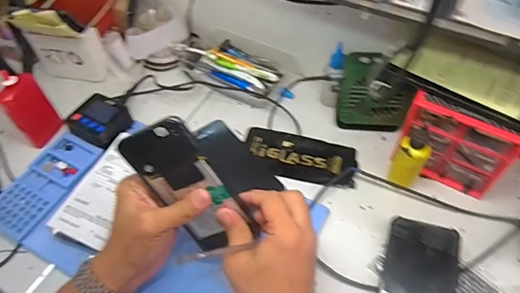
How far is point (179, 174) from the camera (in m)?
0.392
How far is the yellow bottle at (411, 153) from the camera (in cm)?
49.2
